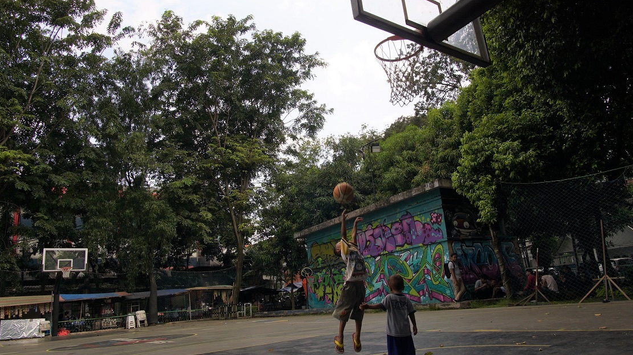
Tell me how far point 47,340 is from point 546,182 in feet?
67.5

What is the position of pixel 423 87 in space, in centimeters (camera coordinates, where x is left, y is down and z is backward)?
(-211, -178, -887)

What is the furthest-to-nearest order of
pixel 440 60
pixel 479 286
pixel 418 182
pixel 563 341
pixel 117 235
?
pixel 117 235, pixel 418 182, pixel 479 286, pixel 440 60, pixel 563 341

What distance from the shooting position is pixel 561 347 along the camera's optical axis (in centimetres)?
537

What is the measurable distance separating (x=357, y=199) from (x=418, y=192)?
992cm

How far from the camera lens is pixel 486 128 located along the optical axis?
50.3 feet

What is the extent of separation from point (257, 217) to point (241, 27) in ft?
43.7

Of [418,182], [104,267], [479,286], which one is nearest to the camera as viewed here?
[479,286]

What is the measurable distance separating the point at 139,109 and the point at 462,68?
19584mm

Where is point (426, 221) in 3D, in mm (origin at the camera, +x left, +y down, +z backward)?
(-4284, 1702, -17490)

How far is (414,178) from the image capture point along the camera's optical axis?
23154 mm

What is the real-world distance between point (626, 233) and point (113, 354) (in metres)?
15.3

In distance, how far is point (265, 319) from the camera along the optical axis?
2360cm

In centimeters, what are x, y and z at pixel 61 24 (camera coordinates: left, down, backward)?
(1387, -833, -2546)

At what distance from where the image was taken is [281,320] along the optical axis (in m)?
19.9

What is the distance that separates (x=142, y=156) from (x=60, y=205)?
5045mm

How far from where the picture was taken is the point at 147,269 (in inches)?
1104

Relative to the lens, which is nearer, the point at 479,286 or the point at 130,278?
the point at 479,286

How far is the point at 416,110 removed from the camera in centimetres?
2303

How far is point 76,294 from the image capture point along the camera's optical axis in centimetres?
2917

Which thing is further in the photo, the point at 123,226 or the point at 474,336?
the point at 123,226

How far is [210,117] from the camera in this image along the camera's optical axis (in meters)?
32.1

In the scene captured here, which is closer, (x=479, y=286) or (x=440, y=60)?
(x=440, y=60)
